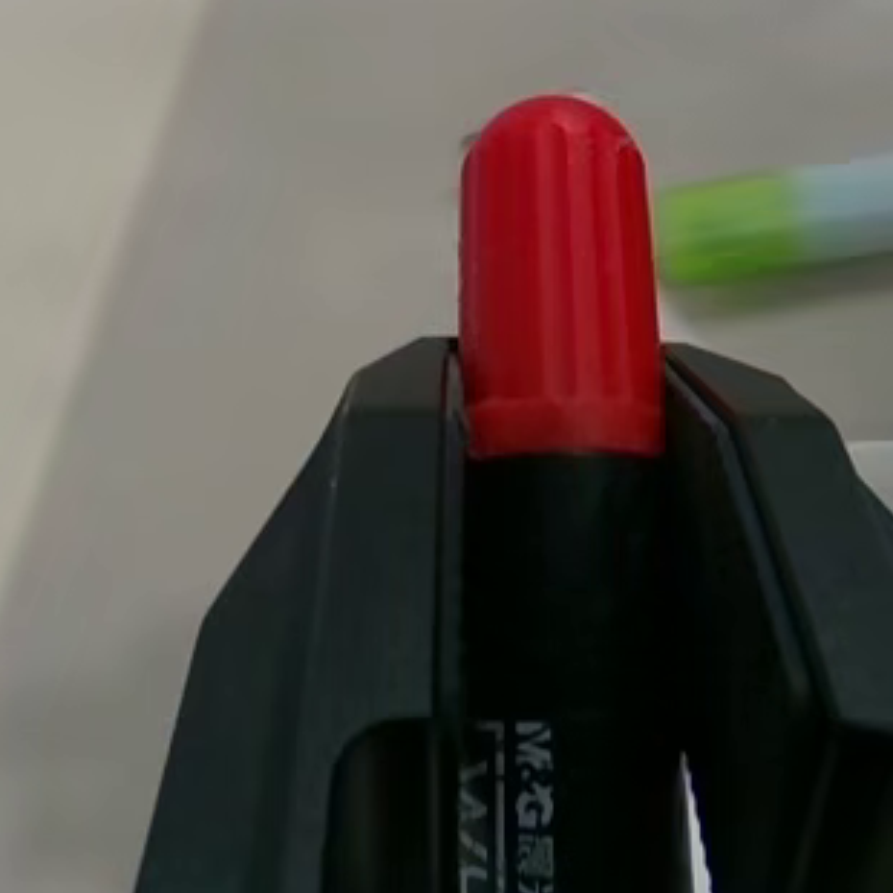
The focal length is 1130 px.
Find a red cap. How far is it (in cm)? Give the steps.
Position in the image: (560, 329)
Endpoints: (461, 277), (651, 274)
Size in the image = √((651 − 461)² + (277 − 274)²) = 190 px
Real size ≈ 1.6 cm
Depth = focal length × real size / size in the image = 1130 × 1.6 / 190 = 9.5 cm
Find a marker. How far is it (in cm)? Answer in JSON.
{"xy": [574, 862], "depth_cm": 7.4}
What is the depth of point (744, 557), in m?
0.07
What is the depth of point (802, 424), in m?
0.08
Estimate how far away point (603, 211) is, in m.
0.10
